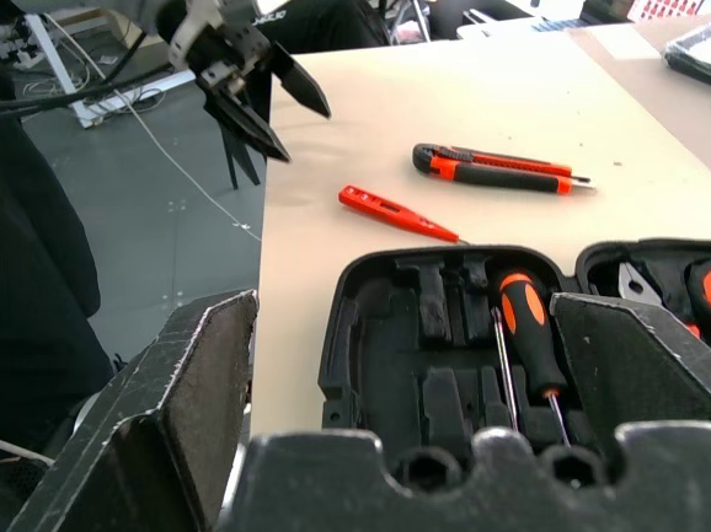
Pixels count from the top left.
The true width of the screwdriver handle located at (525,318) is 0.02 m.
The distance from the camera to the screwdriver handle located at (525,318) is 0.28 m.
